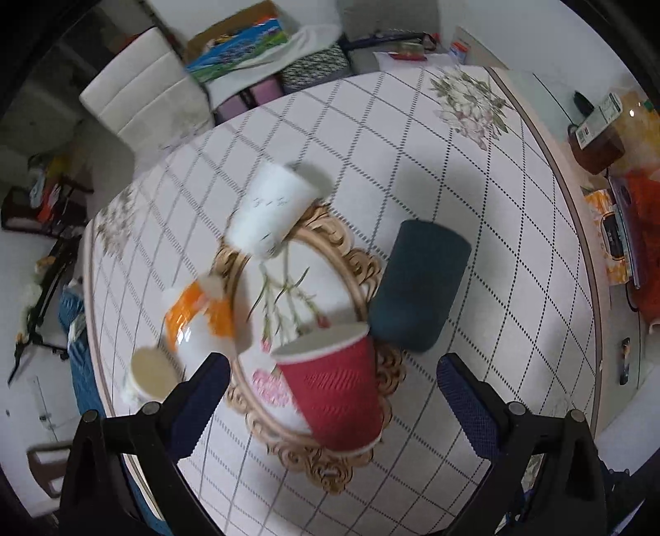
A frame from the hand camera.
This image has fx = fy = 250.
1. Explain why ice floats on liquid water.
Ice floats because it is less dense than liquid water.
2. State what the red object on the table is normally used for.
holding drinks
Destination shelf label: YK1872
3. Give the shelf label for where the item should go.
YK1872
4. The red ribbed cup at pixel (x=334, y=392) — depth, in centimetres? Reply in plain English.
In this image, the depth of the red ribbed cup at pixel (x=334, y=392) is roughly 18 cm.
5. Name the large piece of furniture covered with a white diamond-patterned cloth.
a table
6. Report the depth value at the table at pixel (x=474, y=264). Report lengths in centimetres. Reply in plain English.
From the viewpoint of this photo, the table at pixel (x=474, y=264) is 24 cm away.
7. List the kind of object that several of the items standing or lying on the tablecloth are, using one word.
cups
